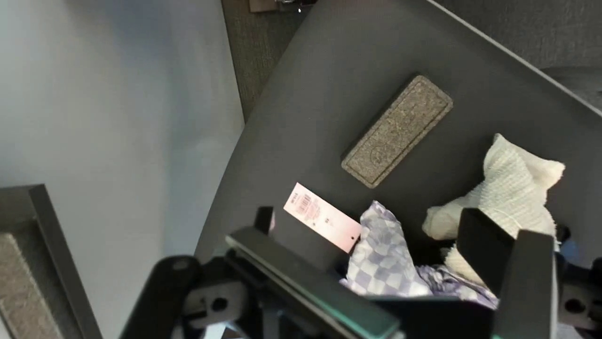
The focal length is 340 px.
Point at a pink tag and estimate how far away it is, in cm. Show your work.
Position in the image: (324, 218)
Edges: (314, 231), (331, 205)
Size in the image = √((331 - 314)² + (231 - 205)²) = 31 px
Physical size ≈ 4.2 cm
Depth = focal length · physical size / size in the image = 340 · 4.2 / 31 = 46.1 cm
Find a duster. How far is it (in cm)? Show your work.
Position in the image: (397, 132)
Edges: (354, 177), (438, 87)
Size in the image = √((438 - 354)² + (177 - 87)²) = 123 px
Physical size ≈ 13.4 cm
Depth = focal length · physical size / size in the image = 340 · 13.4 / 123 = 37.0 cm
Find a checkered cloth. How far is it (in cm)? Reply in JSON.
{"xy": [383, 259], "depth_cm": 37.8}
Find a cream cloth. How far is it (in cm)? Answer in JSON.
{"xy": [512, 188], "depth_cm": 34.2}
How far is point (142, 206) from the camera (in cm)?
57.2
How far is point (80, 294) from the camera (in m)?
0.334
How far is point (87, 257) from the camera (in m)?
0.454
